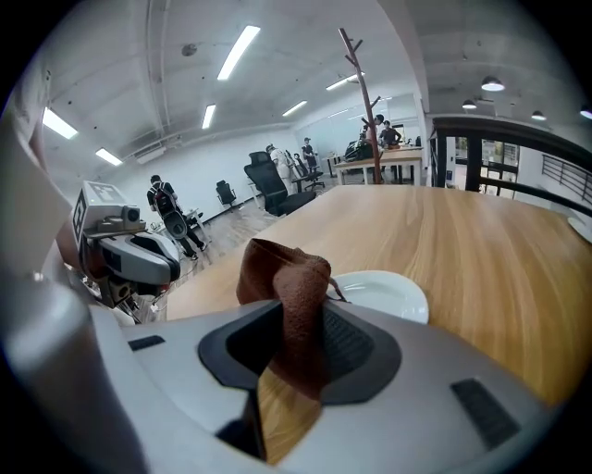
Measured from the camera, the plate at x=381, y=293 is 153mm away.
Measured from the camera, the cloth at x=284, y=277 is 106mm away.
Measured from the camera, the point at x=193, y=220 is 3252mm away.
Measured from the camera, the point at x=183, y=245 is 2359mm away.
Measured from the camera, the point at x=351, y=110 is 3585mm away.
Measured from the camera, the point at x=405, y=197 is 373mm away.
